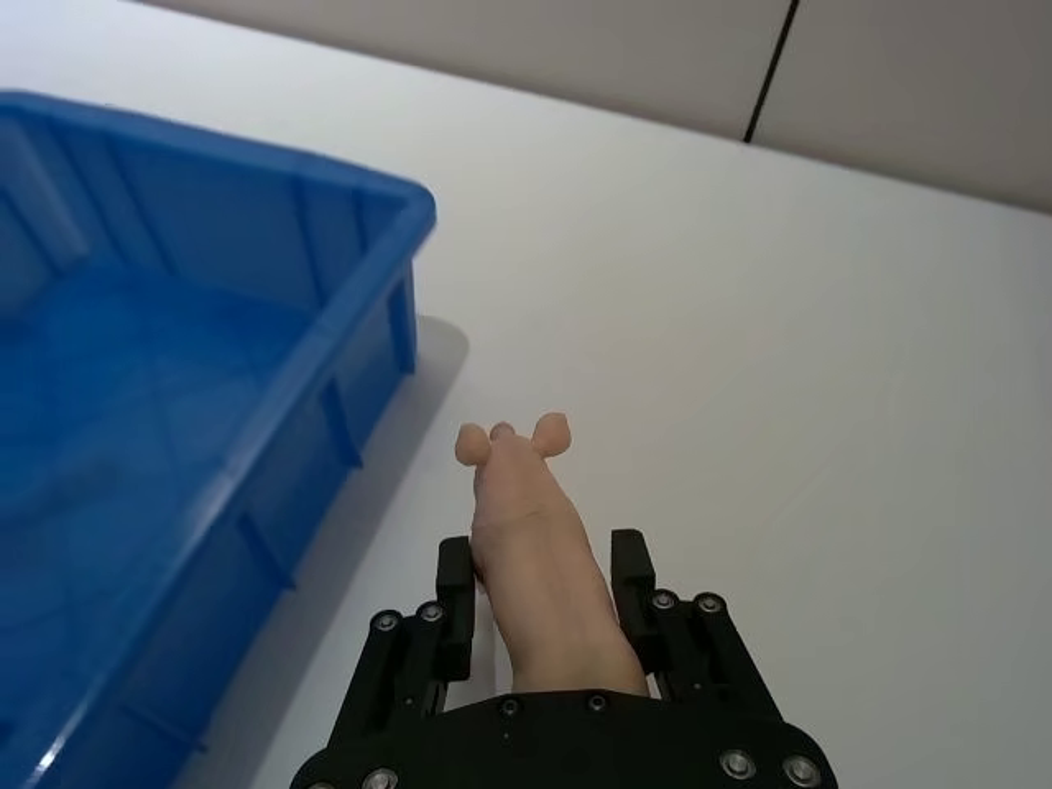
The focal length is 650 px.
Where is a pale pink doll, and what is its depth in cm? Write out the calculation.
Position in the image: (530, 533)
Endpoints: (479, 581), (591, 548)
Size in pixels = √((591 − 479)² + (581 − 548)²) = 117 px
Physical size ≈ 2.8 cm
Depth = focal length × physical size ÷ size in pixels = 650 × 2.8 ÷ 117 = 15.6 cm
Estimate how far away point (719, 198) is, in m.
0.357
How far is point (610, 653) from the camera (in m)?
0.139
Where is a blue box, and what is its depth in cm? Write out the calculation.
Position in the image: (249, 179)
Endpoints: (217, 133), (217, 704)
Size in pixels = 704 − 133 = 571 px
Physical size ≈ 18.9 cm
Depth = focal length × physical size ÷ size in pixels = 650 × 18.9 ÷ 571 = 21.5 cm
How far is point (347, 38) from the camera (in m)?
0.442
